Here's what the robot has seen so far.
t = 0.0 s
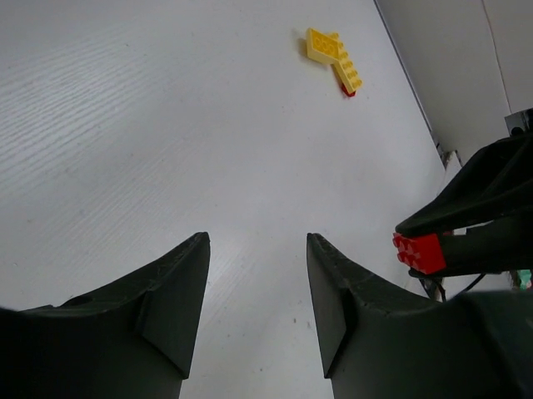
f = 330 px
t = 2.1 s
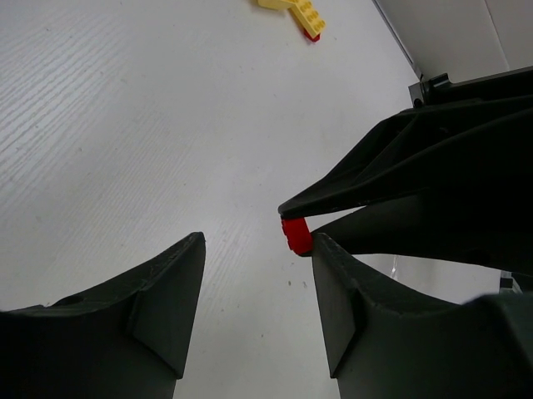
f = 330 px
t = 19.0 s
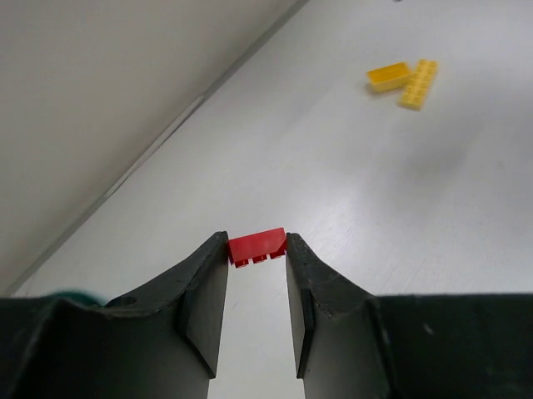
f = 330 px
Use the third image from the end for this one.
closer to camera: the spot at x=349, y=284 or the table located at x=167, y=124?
The spot at x=349, y=284
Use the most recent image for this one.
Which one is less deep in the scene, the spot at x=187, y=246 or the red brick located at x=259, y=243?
The red brick located at x=259, y=243
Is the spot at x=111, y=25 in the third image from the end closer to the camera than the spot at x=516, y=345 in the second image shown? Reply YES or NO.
NO
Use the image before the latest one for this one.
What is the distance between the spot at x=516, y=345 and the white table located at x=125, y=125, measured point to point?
320 mm
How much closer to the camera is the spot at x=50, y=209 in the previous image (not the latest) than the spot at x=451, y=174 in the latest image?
179 mm
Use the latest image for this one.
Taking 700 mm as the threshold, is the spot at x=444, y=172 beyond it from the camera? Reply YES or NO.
NO
